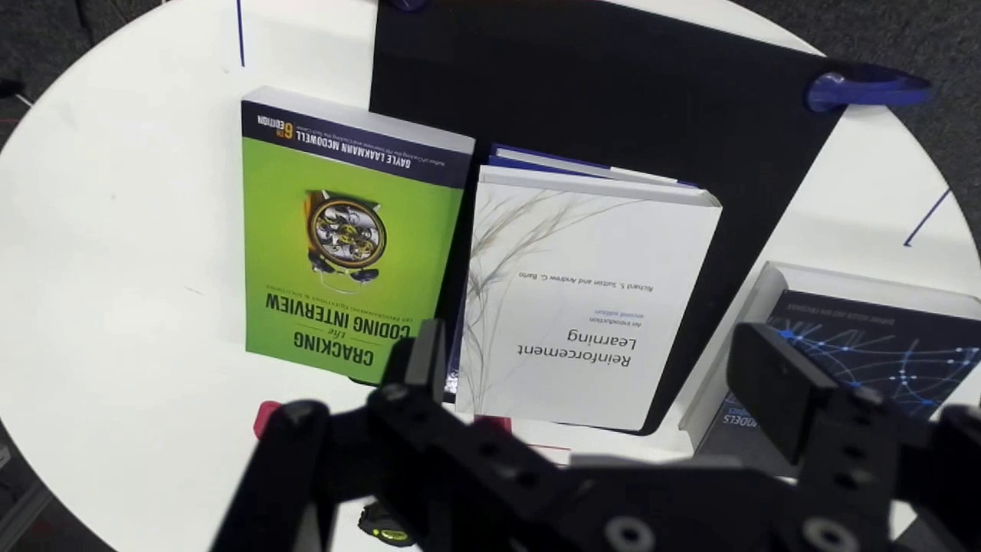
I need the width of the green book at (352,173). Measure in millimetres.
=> 174 millimeters
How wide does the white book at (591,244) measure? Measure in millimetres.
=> 180 millimeters
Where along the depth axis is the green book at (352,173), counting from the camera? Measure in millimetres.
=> 417 millimeters
